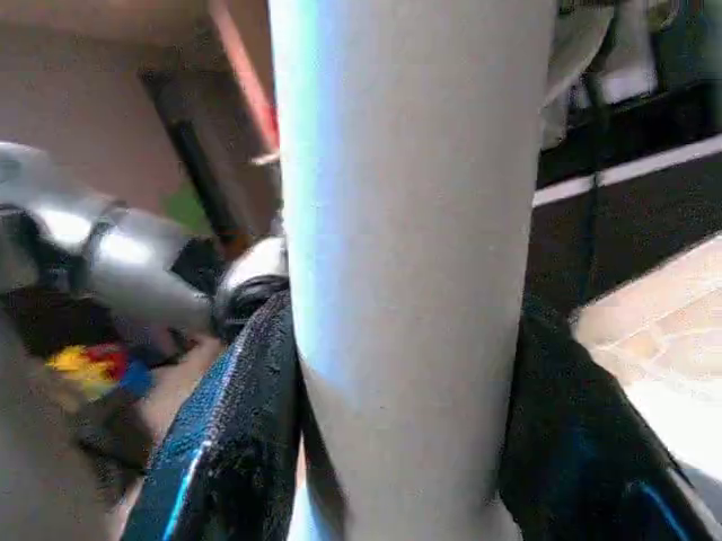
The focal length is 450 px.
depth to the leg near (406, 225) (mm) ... 62
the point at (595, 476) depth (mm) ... 62
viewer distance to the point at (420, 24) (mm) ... 55
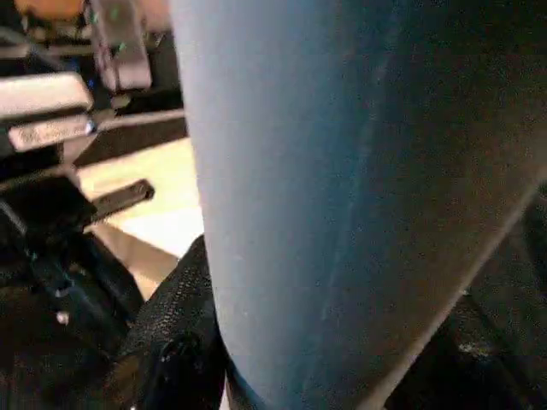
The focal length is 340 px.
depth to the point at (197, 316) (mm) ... 73
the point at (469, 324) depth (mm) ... 73
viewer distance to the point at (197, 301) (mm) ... 76
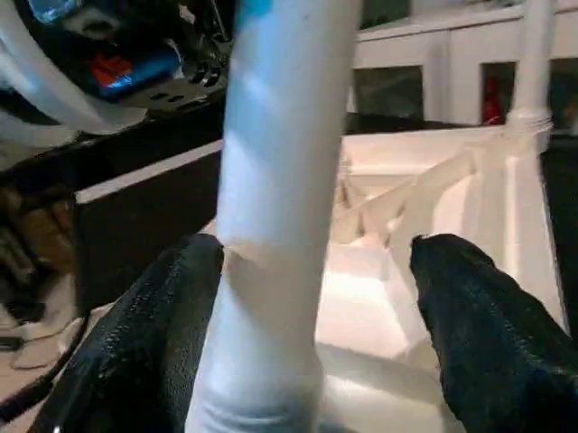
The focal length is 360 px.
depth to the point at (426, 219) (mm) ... 398
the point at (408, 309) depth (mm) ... 281
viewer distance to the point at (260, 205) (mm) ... 119
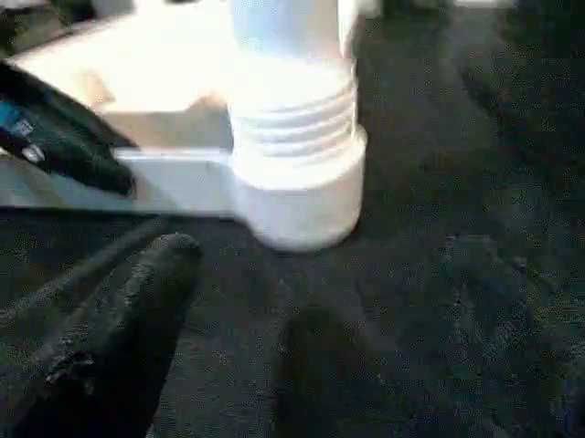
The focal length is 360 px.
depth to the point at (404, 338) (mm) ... 114
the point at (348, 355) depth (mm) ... 112
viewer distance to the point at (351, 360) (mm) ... 111
